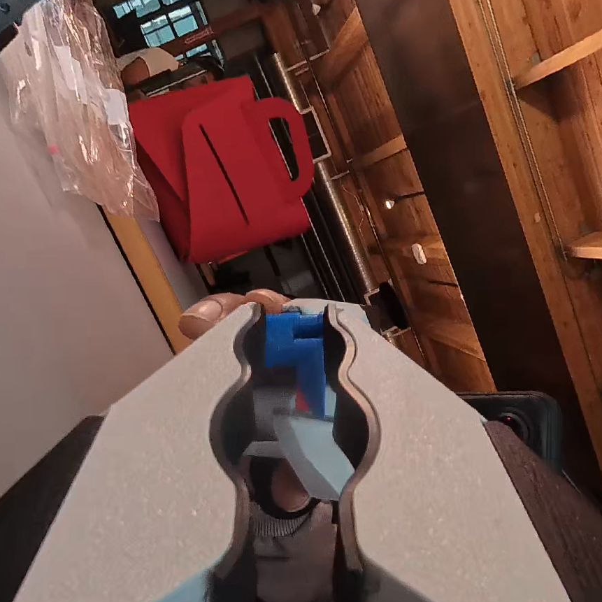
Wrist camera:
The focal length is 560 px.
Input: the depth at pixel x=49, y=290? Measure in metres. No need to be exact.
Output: 0.34 metres
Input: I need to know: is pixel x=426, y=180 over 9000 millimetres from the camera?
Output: no
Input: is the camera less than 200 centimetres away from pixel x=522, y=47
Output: no
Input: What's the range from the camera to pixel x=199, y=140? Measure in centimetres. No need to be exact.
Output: 102 centimetres
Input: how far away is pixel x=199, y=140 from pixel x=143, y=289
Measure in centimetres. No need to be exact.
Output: 43 centimetres
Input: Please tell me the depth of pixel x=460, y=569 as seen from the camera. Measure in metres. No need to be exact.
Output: 0.07 metres
